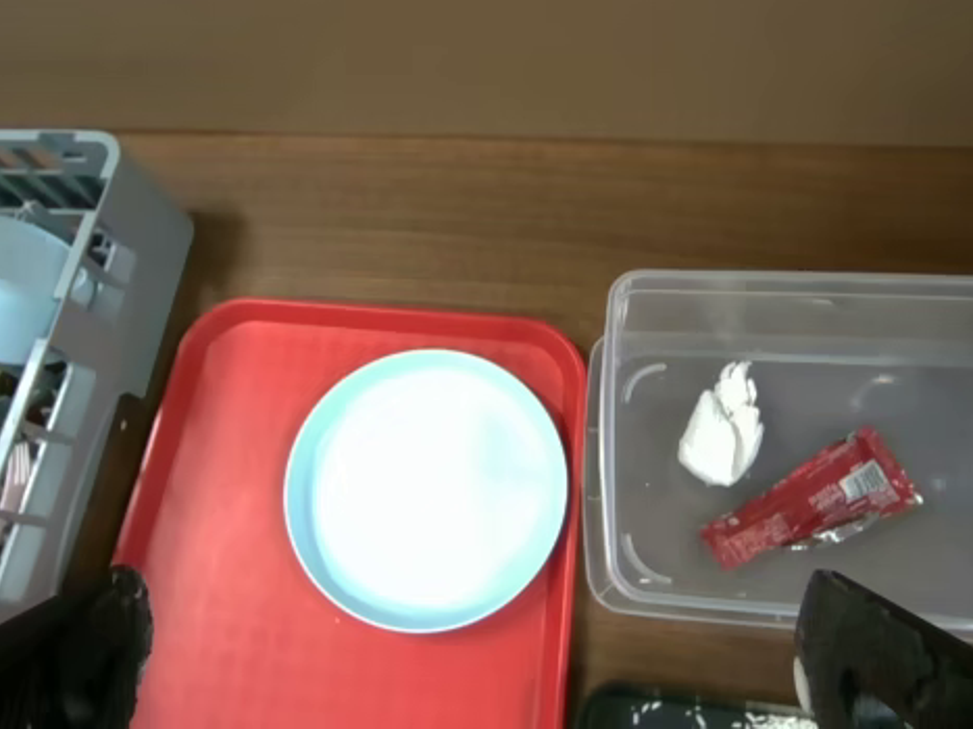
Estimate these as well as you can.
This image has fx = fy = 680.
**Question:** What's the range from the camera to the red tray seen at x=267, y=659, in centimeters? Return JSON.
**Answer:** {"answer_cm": 42.3}

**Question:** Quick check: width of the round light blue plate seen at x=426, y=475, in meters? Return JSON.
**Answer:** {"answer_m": 0.185}

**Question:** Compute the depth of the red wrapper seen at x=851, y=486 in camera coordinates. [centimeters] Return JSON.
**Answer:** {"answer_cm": 41.4}

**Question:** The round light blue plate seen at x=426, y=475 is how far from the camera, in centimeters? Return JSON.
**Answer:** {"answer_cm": 45.8}

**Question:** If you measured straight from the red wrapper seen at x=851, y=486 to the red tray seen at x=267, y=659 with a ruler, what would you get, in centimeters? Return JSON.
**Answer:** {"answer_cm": 37.9}

